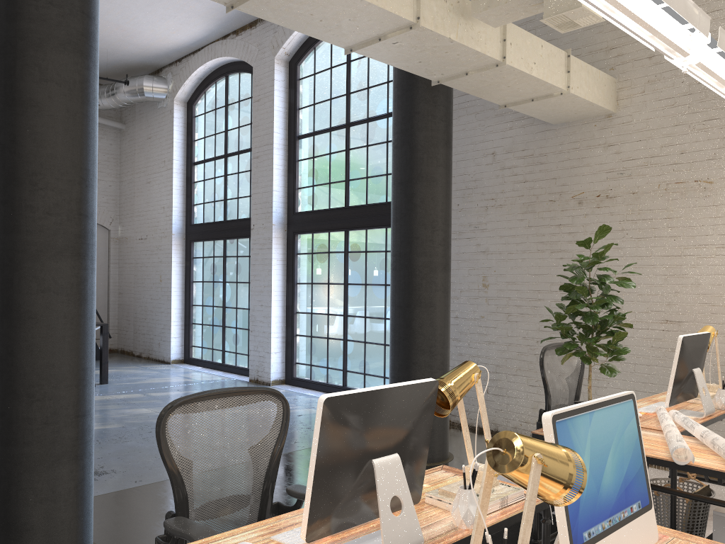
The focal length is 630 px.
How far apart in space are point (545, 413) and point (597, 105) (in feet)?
14.4

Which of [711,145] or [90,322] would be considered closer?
[90,322]

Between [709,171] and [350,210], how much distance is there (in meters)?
4.40

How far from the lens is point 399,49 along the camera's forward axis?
402 centimetres

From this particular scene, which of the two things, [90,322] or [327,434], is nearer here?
[327,434]

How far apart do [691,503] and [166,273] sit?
32.0 feet

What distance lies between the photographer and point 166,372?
10195mm

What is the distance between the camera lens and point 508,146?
20.4ft

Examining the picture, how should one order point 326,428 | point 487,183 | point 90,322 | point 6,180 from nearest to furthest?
point 326,428 → point 6,180 → point 90,322 → point 487,183

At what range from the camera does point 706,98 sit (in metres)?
4.94

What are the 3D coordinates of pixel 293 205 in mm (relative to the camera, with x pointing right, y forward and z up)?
(-1004, 9129, 1104)

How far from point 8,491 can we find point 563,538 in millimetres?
2785

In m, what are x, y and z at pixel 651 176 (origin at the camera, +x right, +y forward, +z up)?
(2.40, 5.23, 0.87)

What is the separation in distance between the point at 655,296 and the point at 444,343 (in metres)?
1.78

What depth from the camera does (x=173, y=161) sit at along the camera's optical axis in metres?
11.2

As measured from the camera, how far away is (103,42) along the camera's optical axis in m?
10.4

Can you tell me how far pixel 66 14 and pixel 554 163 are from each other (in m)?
4.26

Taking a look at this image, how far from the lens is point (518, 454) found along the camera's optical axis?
1.17 meters

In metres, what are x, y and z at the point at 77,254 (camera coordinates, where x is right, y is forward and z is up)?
(-1.47, 3.24, 0.14)

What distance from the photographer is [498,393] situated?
6280 millimetres

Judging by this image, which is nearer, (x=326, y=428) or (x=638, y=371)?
(x=326, y=428)

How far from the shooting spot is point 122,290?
41.7 feet

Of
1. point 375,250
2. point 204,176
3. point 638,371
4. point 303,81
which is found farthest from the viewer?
point 204,176
